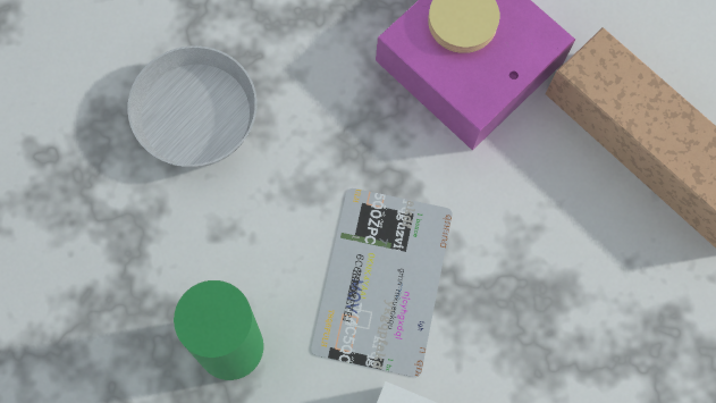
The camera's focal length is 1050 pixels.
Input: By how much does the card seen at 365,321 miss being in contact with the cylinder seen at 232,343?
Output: 2.3 cm
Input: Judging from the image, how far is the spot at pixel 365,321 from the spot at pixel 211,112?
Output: 13.2 cm
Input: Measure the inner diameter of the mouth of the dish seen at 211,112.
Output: 6.2 cm
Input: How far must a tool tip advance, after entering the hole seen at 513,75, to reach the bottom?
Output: 0.4 cm
